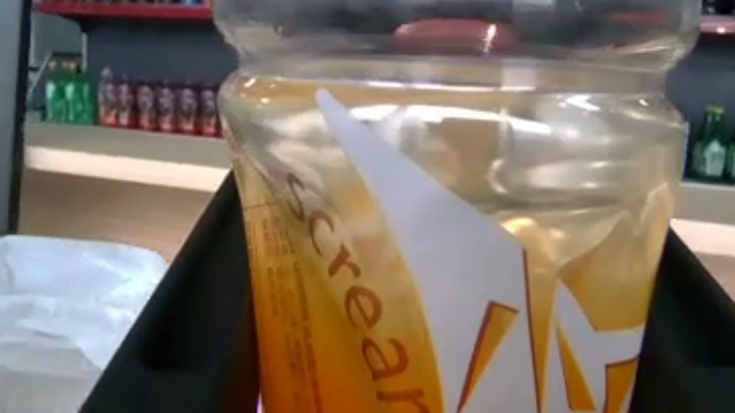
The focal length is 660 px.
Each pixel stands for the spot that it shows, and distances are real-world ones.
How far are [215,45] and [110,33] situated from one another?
1.251ft

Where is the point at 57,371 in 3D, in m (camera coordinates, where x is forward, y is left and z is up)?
(0.380, 0.177, -0.094)

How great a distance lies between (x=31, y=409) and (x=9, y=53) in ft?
0.924

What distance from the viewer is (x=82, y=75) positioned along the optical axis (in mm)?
2099

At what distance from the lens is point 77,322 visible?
1.232ft

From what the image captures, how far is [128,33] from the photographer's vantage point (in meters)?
2.163

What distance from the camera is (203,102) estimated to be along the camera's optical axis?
77.87 inches

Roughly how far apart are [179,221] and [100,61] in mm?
1837

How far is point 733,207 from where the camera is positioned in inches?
16.63

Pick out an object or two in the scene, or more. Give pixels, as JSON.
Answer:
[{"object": "bottle", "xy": [448, 215]}]

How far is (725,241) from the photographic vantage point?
14.94 inches

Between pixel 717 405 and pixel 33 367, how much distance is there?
1.254 feet

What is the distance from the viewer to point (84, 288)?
37.8 centimetres

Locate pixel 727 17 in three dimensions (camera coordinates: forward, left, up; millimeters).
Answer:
(1568, -869, 456)

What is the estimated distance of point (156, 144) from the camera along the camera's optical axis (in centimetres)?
56.2
